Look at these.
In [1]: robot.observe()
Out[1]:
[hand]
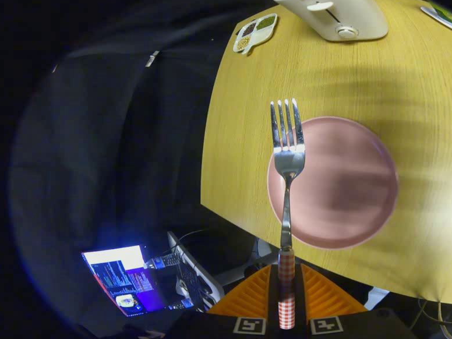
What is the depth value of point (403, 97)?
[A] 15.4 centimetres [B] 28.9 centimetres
[A] 15.4 centimetres
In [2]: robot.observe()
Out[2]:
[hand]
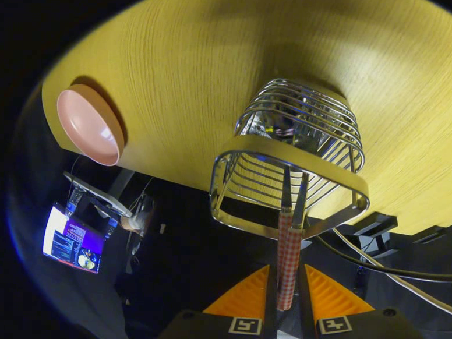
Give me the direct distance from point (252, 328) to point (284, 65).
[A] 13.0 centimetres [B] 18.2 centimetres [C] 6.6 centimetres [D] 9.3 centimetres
[B] 18.2 centimetres
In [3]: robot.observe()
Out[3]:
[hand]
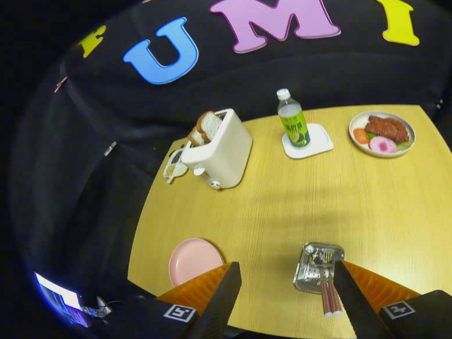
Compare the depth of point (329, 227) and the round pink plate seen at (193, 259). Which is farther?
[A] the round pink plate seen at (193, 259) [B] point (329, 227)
[A] the round pink plate seen at (193, 259)
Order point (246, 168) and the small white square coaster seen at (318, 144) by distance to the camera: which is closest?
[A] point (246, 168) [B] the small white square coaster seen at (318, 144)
[B] the small white square coaster seen at (318, 144)
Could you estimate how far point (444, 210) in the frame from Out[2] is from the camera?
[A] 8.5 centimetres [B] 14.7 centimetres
[B] 14.7 centimetres
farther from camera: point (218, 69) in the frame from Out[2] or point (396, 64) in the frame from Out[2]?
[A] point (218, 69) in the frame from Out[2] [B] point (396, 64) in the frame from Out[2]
[A] point (218, 69) in the frame from Out[2]
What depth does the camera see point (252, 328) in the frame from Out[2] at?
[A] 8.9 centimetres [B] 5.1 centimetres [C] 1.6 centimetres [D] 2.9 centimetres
[B] 5.1 centimetres
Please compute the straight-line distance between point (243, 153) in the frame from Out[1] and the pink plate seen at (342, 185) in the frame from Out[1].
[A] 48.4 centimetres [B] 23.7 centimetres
[B] 23.7 centimetres
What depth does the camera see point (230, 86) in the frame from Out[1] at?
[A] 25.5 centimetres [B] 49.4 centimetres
[B] 49.4 centimetres
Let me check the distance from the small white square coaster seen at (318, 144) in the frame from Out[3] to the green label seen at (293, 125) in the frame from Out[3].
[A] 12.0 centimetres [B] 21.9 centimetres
[A] 12.0 centimetres
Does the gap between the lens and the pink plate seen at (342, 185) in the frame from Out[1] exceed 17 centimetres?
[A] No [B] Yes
[B] Yes
